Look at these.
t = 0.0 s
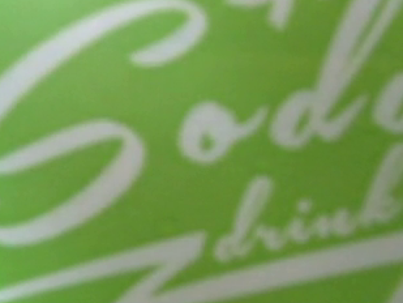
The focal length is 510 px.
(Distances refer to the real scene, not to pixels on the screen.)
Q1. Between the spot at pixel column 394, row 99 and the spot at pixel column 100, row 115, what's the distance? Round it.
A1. approx. 3cm

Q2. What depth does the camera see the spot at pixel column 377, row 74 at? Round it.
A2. approx. 5cm

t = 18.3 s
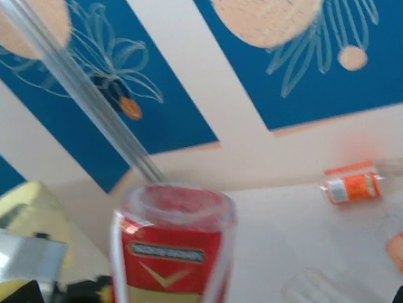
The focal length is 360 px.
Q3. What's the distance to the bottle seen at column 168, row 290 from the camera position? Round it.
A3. approx. 18cm

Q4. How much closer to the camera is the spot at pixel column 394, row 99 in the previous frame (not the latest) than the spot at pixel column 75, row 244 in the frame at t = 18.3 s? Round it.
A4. 48cm

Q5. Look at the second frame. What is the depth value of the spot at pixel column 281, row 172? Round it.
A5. approx. 71cm

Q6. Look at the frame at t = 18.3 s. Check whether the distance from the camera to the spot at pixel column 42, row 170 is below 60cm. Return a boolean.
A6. false

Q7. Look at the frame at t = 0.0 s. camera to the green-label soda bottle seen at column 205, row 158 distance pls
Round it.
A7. approx. 5cm

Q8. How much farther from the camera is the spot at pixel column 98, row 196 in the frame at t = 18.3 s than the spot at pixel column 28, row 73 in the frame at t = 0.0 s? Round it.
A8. 80cm

